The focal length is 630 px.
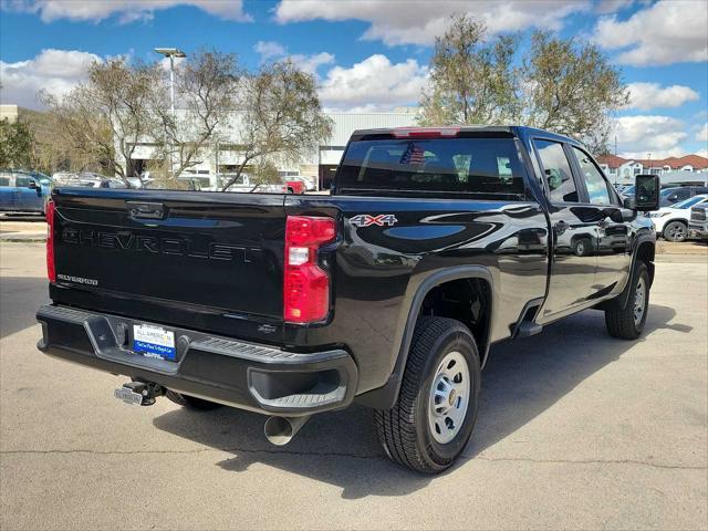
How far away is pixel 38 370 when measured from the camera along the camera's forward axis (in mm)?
5391

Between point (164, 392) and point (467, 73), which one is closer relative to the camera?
point (164, 392)

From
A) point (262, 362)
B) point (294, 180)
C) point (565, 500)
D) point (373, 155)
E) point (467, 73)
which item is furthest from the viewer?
point (294, 180)

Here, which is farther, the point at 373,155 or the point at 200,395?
the point at 373,155

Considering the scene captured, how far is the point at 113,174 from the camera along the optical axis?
2459 centimetres

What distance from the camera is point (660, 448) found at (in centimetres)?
401

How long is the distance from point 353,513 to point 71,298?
6.42 feet

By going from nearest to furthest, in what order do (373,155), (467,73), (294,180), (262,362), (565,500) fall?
(262,362)
(565,500)
(373,155)
(467,73)
(294,180)

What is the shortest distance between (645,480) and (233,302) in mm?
2526

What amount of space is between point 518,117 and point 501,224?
826 inches

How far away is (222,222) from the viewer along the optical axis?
2.90 meters

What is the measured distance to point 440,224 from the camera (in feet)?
11.3

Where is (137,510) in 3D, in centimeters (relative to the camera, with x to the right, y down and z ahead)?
(-108, 122, 317)

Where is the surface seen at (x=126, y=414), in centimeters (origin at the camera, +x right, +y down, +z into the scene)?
(-160, 104, 445)

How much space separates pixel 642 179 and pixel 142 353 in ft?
16.2

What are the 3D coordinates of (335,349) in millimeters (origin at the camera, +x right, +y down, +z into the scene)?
(-82, 374, 2840)

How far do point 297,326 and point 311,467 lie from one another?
51.7 inches

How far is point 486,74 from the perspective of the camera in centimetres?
2284

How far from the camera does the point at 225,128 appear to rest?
25.8 m

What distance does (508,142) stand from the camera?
4.67m

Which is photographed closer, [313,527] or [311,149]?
[313,527]

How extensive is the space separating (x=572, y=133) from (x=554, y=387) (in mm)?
20372

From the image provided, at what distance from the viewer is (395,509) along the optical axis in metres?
3.24
